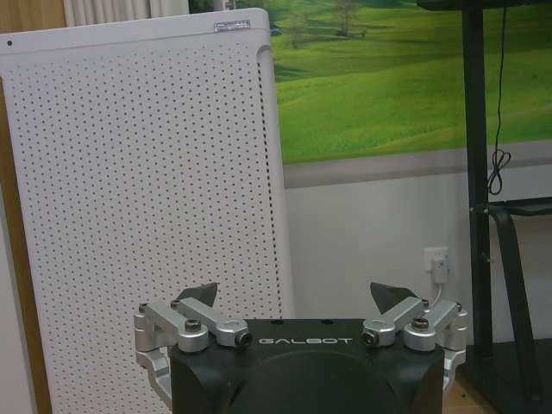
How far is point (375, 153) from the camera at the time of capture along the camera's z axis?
118.5 cm

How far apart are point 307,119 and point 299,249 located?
18.13 inches

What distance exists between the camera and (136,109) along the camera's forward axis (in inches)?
26.83

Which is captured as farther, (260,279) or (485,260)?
(485,260)

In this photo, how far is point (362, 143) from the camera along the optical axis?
1.184m

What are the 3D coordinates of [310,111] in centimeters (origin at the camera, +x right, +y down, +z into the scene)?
(11.3, -34.5, 117.9)

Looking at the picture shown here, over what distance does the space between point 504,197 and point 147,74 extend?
1.191 meters

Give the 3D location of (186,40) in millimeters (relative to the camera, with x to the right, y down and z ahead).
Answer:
(-179, -339, 670)

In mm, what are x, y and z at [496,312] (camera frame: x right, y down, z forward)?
(793, 367, 1223)

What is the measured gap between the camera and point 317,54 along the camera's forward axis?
115.8 cm

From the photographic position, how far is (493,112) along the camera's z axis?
3.782 ft

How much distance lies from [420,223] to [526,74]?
23.90 inches

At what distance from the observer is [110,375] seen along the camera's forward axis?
2.410 feet

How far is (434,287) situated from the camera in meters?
1.224

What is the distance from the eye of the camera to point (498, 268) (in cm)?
120.4

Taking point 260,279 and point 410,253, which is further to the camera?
point 410,253

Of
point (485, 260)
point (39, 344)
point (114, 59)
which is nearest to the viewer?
point (114, 59)

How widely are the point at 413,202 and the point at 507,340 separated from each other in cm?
61.4

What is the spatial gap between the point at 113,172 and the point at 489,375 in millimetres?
1175

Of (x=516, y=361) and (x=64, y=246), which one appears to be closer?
(x=64, y=246)

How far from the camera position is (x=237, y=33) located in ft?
2.182

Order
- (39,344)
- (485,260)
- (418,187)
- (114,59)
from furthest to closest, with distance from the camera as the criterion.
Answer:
(418,187)
(485,260)
(39,344)
(114,59)

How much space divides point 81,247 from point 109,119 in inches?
10.75
